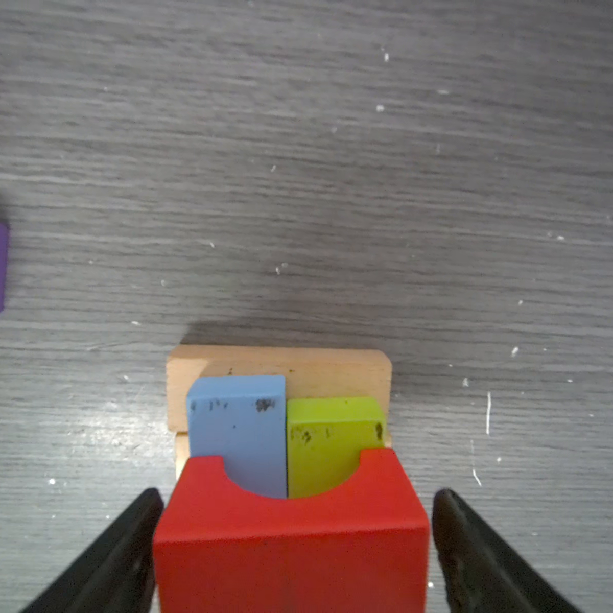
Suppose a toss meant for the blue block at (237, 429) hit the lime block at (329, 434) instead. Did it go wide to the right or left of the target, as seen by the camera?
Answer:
right
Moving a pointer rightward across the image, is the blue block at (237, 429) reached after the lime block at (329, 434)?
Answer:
no
